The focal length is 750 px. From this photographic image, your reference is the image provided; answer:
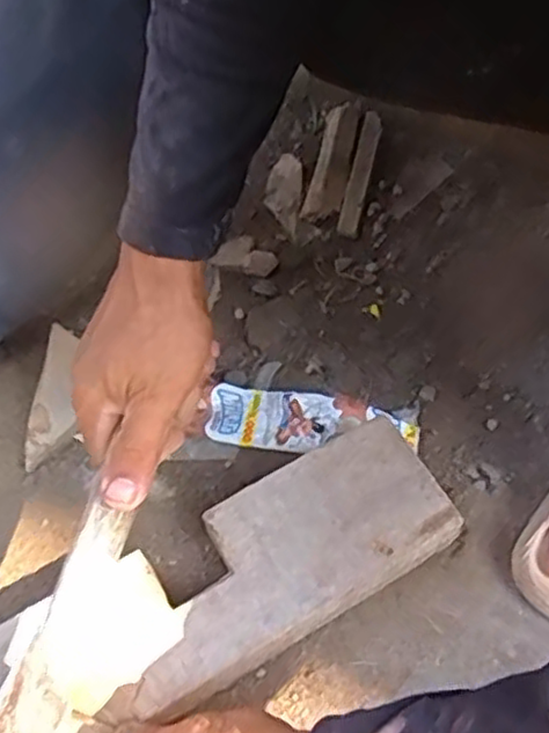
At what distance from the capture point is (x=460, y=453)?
0.565m

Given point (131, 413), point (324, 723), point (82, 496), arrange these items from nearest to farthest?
point (324, 723) → point (131, 413) → point (82, 496)

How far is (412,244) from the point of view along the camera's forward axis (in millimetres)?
662

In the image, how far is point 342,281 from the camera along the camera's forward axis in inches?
26.28

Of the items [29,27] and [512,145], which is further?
[512,145]

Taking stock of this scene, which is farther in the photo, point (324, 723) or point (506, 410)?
point (506, 410)

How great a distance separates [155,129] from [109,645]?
29.8 centimetres

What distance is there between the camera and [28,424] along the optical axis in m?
0.596

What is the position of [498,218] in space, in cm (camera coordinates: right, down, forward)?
(19.8, -13.1, 65.6)

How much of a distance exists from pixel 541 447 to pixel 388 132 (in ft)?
1.085

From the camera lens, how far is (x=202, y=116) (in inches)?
15.22

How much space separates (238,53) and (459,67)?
159mm

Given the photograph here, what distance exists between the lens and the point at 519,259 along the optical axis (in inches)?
25.09

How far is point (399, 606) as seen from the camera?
1.650 feet

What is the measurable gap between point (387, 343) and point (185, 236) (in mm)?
270

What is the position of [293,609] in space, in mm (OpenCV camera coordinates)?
(12, 150, 461)

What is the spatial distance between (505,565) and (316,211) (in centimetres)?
35.4

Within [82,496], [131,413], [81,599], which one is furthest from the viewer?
[82,496]

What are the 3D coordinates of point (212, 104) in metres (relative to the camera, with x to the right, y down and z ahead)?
(-0.031, -0.133, 0.387)

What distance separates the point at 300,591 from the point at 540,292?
0.325 m

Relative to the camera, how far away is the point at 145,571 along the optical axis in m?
0.480

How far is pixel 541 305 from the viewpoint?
2.009 feet

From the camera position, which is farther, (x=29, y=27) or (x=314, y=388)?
(x=314, y=388)
